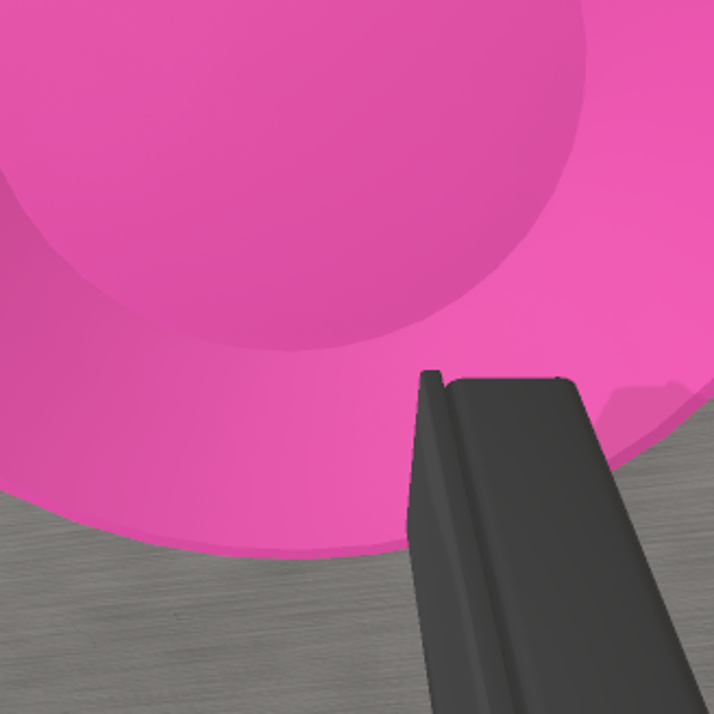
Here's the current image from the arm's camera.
Question: Give the horizontal offset in the image from the fingertips to the plate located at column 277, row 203.
Answer: 8 millimetres right.

Question: What's the range from the camera to the plate?
Answer: 171 millimetres.

